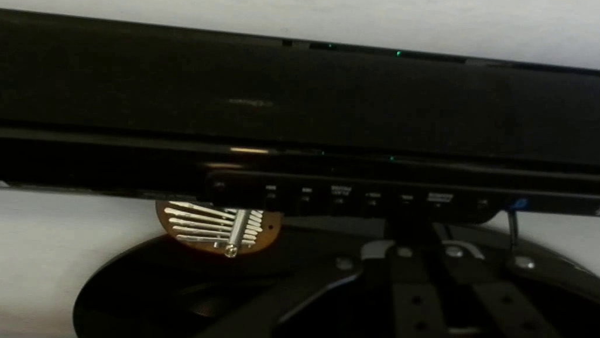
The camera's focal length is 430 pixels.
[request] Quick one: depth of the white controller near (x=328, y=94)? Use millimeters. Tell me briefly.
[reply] I can't spot any white controller.
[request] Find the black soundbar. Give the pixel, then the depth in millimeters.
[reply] (x=328, y=102), 167 millimeters
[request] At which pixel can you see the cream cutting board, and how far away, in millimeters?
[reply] No cream cutting board in view, so I can't say.
